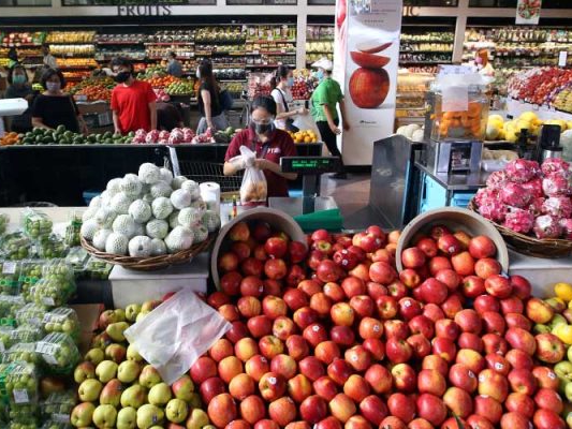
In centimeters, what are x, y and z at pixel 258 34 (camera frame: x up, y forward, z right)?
(448, 1260, -69)

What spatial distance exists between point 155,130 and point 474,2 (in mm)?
10377

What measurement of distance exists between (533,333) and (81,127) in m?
5.99

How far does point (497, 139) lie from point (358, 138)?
9.42 feet

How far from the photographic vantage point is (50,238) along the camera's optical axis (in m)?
2.51

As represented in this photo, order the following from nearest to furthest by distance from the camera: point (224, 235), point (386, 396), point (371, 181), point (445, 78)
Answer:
point (386, 396), point (224, 235), point (445, 78), point (371, 181)

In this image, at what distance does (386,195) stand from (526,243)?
3480 mm

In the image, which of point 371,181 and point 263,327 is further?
point 371,181

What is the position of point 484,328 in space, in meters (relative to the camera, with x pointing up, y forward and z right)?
(-0.44, 1.95, 0.77)

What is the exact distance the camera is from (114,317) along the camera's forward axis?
2076mm

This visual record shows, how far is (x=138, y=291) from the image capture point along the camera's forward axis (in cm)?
214

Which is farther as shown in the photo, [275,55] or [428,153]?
[275,55]

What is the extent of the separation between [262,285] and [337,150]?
17.8 ft

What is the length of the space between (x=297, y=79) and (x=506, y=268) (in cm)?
746

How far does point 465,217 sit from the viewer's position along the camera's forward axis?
2274mm

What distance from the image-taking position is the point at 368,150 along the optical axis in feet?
25.2

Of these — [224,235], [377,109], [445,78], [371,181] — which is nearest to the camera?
[224,235]

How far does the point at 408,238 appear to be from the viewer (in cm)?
226

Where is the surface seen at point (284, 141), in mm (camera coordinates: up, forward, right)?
(532, 3651, -7)

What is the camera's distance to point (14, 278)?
226 centimetres

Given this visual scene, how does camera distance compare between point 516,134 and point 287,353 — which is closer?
point 287,353

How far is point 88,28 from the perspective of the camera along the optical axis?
42.7 ft

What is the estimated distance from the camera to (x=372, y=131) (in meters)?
7.57
